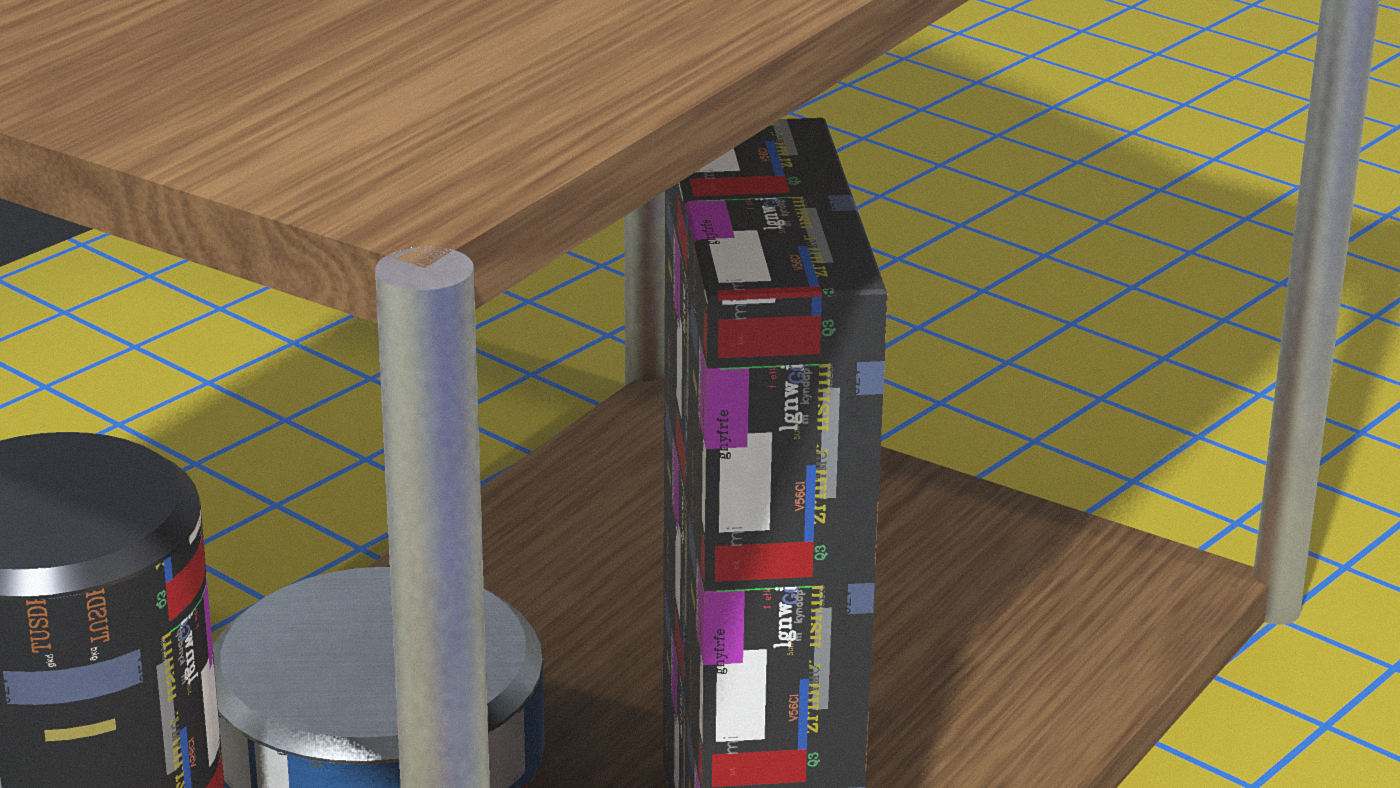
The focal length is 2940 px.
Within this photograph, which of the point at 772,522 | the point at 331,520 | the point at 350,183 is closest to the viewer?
the point at 350,183

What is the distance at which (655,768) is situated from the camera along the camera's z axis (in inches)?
29.82

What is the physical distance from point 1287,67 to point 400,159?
0.794 meters

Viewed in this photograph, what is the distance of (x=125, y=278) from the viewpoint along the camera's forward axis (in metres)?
1.027

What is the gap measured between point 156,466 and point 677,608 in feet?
0.422

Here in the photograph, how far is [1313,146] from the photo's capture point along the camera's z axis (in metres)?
0.772

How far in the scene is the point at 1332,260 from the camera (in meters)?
0.785

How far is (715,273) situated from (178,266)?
470 millimetres

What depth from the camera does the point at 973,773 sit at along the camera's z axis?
29.80 inches

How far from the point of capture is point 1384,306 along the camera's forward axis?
40.04 inches

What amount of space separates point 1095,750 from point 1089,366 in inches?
9.27

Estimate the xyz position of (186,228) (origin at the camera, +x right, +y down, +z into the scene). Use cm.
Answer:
(-8.1, -2.6, 46.3)

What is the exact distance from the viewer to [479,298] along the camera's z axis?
1.484 feet

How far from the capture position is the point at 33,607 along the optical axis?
2.005 ft

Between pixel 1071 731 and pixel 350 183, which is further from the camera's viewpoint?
pixel 1071 731

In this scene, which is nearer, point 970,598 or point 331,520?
point 970,598

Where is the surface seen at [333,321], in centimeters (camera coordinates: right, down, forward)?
(-12.5, -2.5, 100.0)
